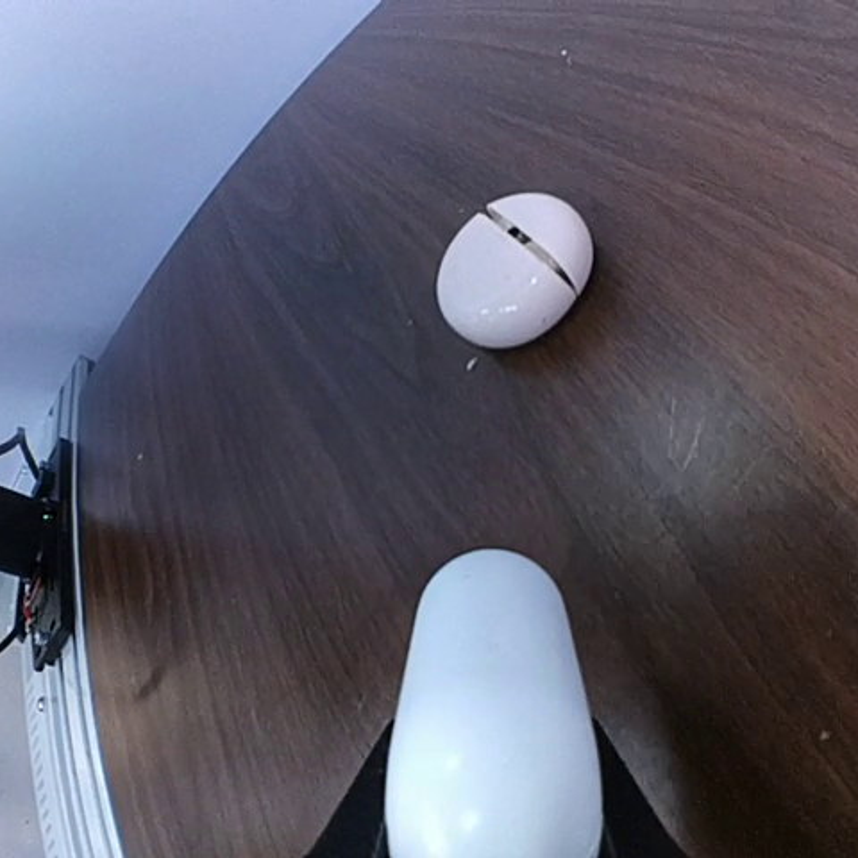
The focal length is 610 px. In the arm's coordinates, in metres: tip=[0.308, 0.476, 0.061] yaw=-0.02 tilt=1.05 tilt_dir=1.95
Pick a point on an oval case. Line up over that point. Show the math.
Oval case: at (517, 269)
Spot straight below the gripper: (600, 741)
Error right in the image ≈ -0.001 m
Error up in the image ≈ 0.123 m
Image right, in the arm's axes = (cos(yaw), sin(yaw)) = (cos(-0.02), sin(-0.02)) = (1.000, -0.020)
Image up, in the arm's axes = (-sin(yaw), cos(yaw)) = (0.020, 1.000)
Move = error right · image right + error up · image up = -0.001 · (1.000, -0.020) + 0.123 · (0.020, 1.000) = (0.001, 0.123) m
New position = tip + move = (0.308, 0.476) + (0.001, 0.123) = (0.309, 0.599) m
Distance to move = √(0.001² + 0.123²) = 0.123 m
Lined up already (within 0.02 m)? 0.123 ≥ 0.02, so no
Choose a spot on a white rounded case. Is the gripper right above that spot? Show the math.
White rounded case: at (490, 687)
Spot straight below the gripper: (600, 741)
Error right in the image ≈ 0.015 m, ignoring height (the point only appears left of the landing spot because of the viewpoint)
Error up in the image ≈ 0.009 m
Image right, in the arm's axes = (cos(yaw), sin(yaw)) = (cos(-0.02), sin(-0.02)) = (1.000, -0.020)
Image up, in the arm's axes = (-sin(yaw), cos(yaw)) = (0.020, 1.000)
Move = error right · image right + error up · image up = 0.015 · (1.000, -0.020) + 0.009 · (0.020, 1.000) = (0.015, 0.009) m
New position = tip + move = (0.308, 0.476) + (0.015, 0.009) = (0.323, 0.485) m
Distance to move = √(0.015² + 0.009²) = 0.017 m
Lined up (within 0.02 m)? 0.017 < 0.02, so yes
